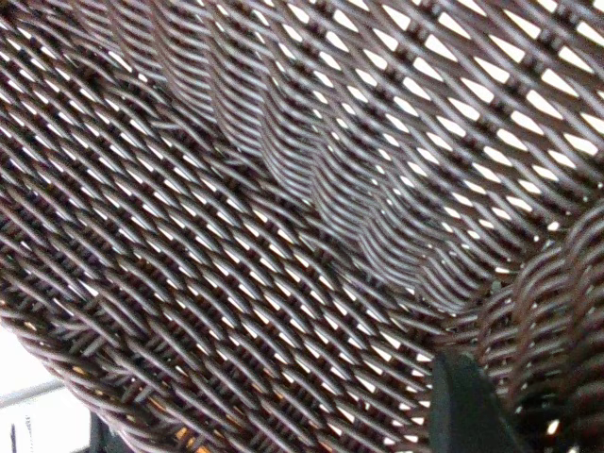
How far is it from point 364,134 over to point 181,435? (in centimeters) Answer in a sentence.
Between point 364,134 and point 181,435, the distance is 10.9 centimetres.

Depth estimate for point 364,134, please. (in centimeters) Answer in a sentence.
Looking through the camera, point 364,134 is about 17.4 centimetres away.

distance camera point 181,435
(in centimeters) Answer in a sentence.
The z-distance from the camera to point 181,435 is 18.1 centimetres.

